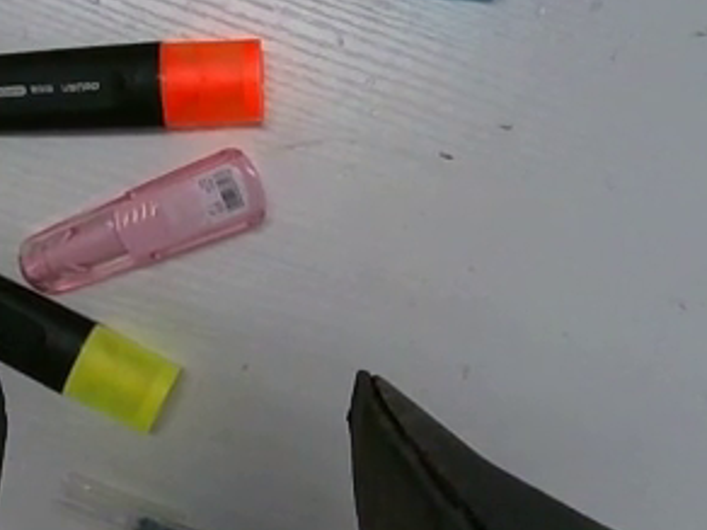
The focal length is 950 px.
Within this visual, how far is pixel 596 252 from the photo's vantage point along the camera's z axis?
13.12 inches

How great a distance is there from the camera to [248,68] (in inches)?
11.84

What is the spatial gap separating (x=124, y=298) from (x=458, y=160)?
0.12 metres

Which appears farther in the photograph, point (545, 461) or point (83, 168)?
point (545, 461)

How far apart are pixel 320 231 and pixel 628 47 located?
0.12 meters

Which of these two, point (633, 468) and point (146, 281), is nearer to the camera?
point (146, 281)

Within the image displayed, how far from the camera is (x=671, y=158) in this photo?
0.33 m

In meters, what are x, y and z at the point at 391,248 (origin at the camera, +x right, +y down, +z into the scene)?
(0.012, -0.006, 0.327)

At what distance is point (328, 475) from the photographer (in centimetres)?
33.4

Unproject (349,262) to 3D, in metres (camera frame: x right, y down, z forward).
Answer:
(-0.002, -0.001, 0.326)

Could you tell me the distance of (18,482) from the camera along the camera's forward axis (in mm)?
324

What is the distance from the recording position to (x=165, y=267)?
32.0cm

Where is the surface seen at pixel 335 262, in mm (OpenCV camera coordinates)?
(-7, -1, 326)

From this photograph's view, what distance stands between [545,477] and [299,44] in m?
0.17

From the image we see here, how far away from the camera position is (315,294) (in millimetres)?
326

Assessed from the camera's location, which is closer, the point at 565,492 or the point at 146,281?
the point at 146,281

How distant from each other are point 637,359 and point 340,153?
12.4 cm

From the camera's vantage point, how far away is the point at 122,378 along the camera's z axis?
309 mm

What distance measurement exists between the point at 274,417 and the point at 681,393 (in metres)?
0.14

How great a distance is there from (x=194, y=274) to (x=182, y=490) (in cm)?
7.7

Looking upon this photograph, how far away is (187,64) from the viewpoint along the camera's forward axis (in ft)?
0.98
